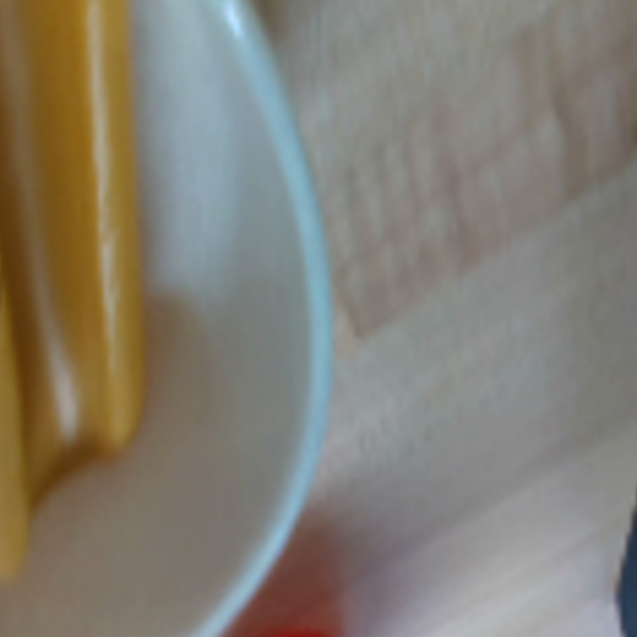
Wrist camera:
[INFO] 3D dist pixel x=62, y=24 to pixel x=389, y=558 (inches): 6
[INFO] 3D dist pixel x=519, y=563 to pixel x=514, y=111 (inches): 5
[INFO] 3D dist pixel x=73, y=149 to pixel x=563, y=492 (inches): 6
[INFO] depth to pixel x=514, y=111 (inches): 5
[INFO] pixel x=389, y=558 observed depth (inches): 8
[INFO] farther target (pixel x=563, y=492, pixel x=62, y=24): pixel x=563, y=492
